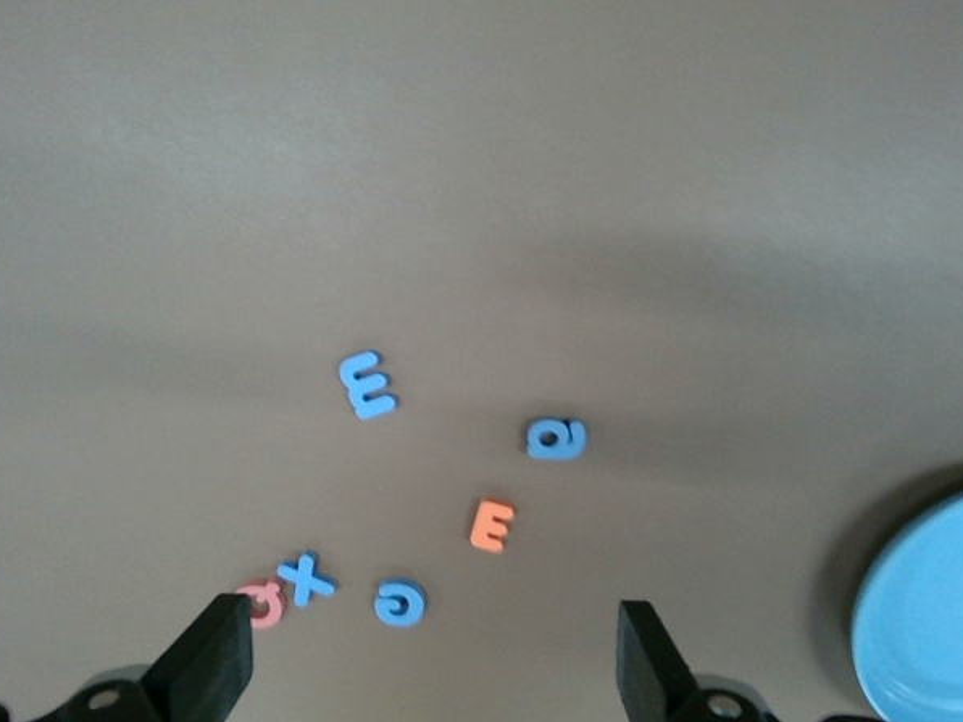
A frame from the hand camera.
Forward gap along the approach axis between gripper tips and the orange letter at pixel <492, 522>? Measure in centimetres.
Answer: around 21.8 centimetres
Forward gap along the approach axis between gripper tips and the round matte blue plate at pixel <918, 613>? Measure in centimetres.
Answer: around 22.3 centimetres
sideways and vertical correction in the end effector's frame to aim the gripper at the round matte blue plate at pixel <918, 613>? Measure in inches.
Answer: 11.5 inches right and 3.8 inches down
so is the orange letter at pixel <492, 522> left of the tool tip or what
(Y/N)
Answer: N
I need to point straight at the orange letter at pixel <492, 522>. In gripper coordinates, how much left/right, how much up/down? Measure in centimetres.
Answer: 2.1 centimetres right and 3.6 centimetres down
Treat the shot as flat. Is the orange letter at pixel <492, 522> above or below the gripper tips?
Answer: above
